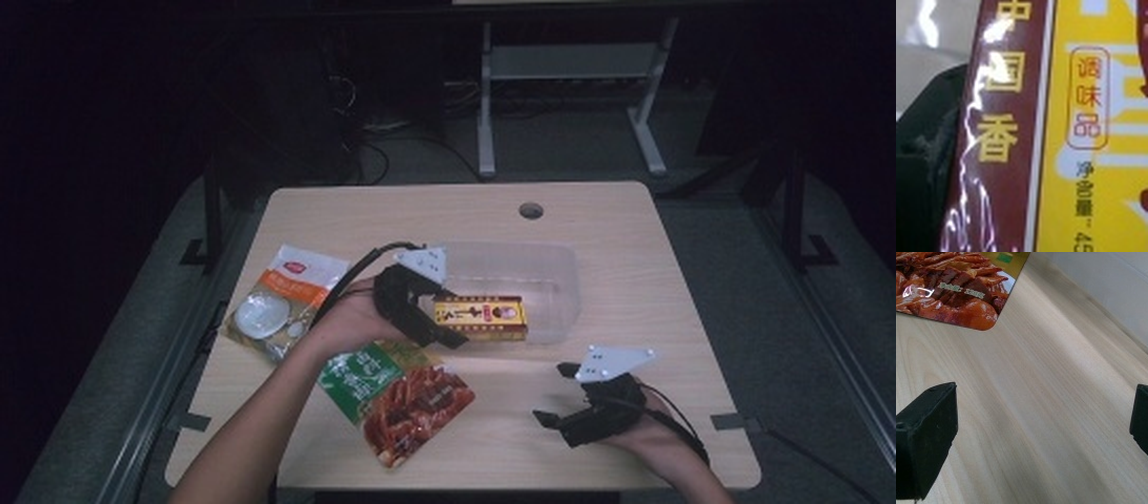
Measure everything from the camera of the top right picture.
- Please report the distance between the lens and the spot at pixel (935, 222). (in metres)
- 0.078 metres
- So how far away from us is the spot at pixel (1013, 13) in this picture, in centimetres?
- 8.9 centimetres
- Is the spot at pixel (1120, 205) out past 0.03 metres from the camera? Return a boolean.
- true
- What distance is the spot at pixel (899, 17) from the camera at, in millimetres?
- 251 millimetres
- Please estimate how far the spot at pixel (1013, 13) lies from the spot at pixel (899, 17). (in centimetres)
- 17.4 centimetres
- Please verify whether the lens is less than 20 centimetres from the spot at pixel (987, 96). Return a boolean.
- true
